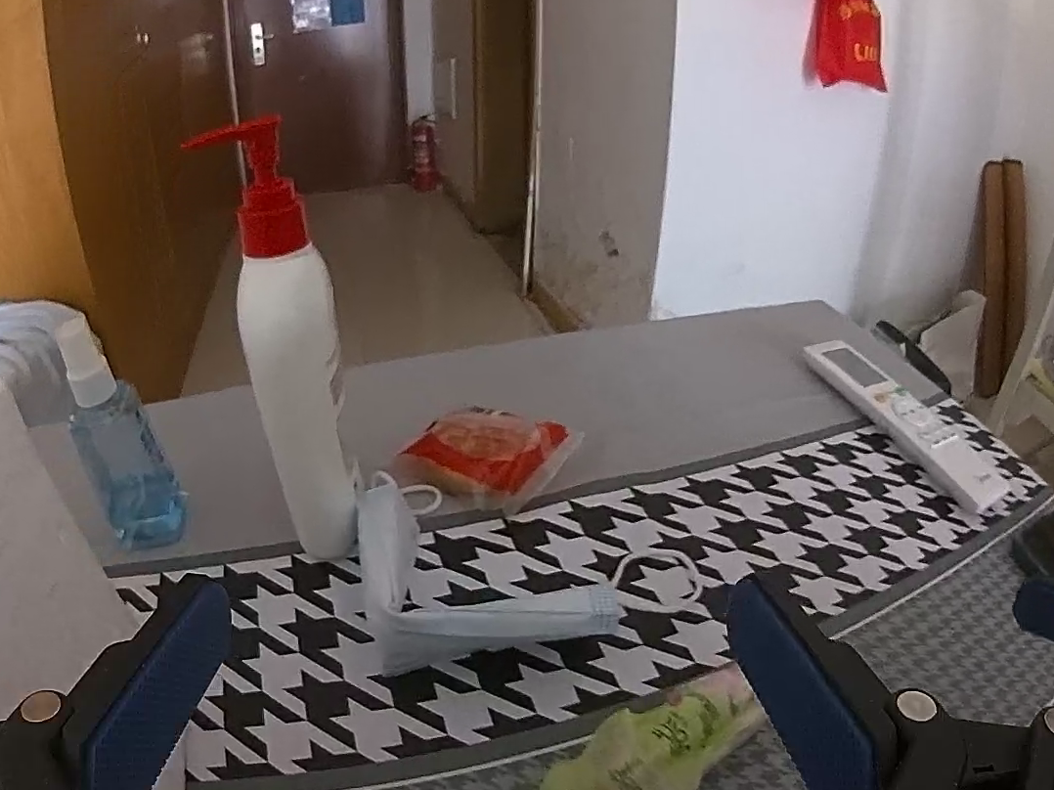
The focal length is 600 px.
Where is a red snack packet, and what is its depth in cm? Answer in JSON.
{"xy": [486, 453], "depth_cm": 31.1}
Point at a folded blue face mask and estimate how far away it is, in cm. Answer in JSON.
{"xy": [477, 626], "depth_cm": 20.4}
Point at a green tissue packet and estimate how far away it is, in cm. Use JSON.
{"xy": [644, 768], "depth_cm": 15.4}
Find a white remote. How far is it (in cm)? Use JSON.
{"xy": [906, 421], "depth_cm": 32.7}
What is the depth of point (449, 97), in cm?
289.6
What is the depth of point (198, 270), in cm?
210.3
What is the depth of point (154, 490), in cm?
27.6
